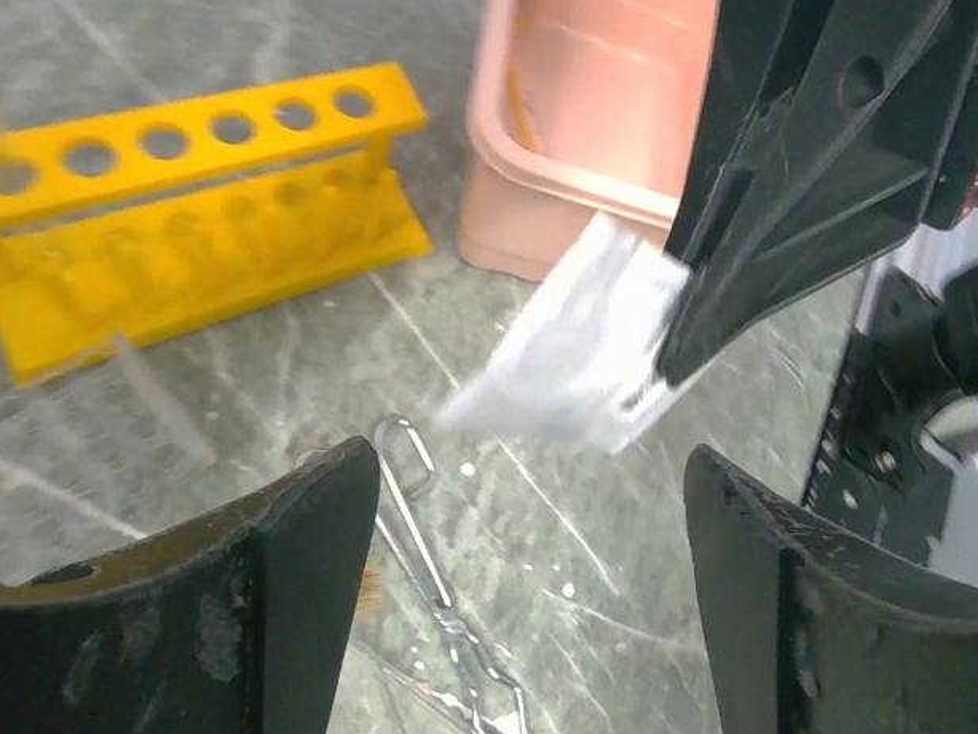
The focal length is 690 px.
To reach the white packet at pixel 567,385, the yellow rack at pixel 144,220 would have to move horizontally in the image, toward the right.
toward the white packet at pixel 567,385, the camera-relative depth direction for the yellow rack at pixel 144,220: closer
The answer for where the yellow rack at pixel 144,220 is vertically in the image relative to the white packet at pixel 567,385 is up.
